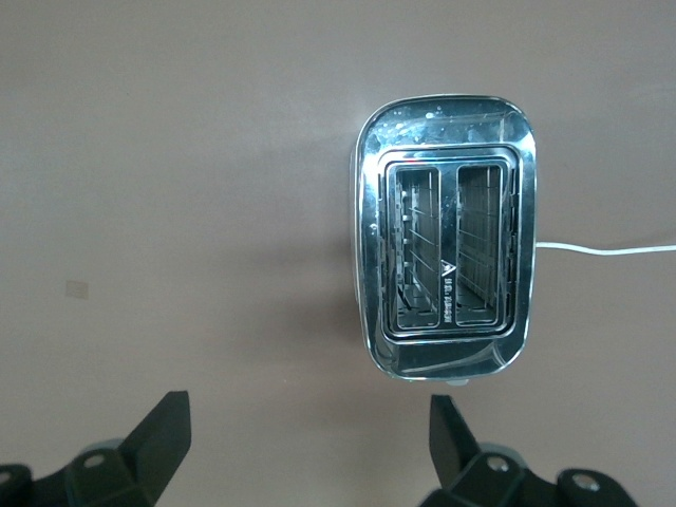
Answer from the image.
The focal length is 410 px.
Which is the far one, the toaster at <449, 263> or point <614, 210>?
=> point <614, 210>
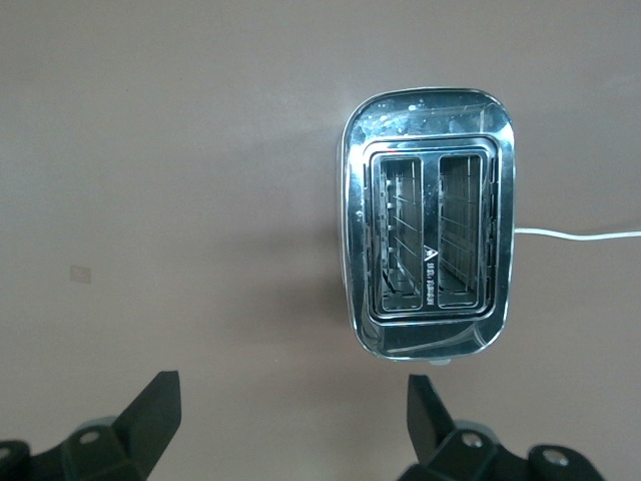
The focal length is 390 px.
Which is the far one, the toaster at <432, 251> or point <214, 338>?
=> point <214, 338>
